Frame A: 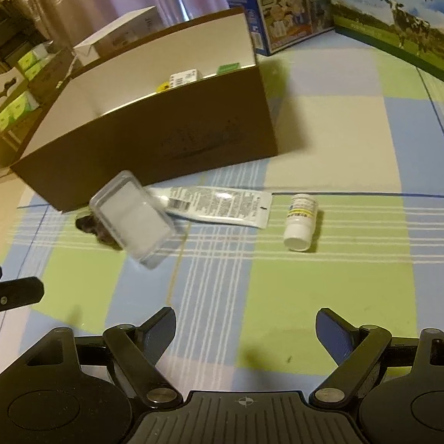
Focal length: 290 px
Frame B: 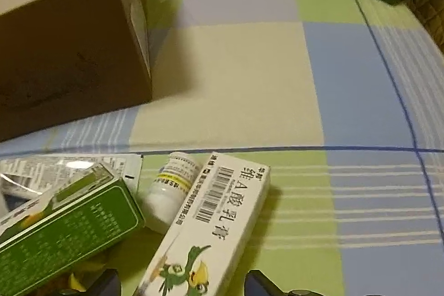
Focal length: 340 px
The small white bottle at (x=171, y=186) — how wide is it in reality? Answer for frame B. 0.022 metres.
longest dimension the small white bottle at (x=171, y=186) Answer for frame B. 0.051 metres.
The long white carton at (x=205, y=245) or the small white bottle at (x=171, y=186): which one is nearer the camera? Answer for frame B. The long white carton.
